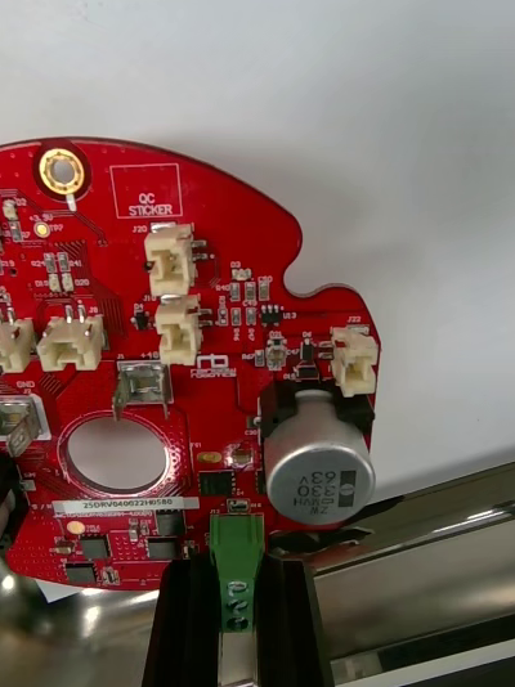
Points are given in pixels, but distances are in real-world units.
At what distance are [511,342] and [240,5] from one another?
0.095 meters

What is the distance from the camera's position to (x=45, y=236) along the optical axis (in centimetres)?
8.4

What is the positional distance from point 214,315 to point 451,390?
0.224 ft

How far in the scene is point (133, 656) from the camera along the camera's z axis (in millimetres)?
137

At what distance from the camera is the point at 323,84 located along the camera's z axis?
9.2 centimetres

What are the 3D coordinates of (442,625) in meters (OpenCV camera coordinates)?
(0.046, 0.071, 0.128)

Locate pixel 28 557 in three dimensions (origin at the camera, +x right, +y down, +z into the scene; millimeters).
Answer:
(-54, 51, 118)

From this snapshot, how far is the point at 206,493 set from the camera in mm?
112

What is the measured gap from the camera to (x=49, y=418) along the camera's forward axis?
0.101 meters

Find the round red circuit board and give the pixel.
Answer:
(162, 363)

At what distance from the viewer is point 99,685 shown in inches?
5.25

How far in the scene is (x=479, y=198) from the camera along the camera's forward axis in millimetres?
106

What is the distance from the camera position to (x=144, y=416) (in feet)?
0.338

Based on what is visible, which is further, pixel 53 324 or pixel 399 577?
pixel 399 577

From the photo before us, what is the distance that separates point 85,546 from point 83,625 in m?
0.044

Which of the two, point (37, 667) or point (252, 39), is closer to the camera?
point (252, 39)

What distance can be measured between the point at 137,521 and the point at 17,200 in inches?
2.90

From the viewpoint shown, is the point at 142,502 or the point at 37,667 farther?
the point at 37,667
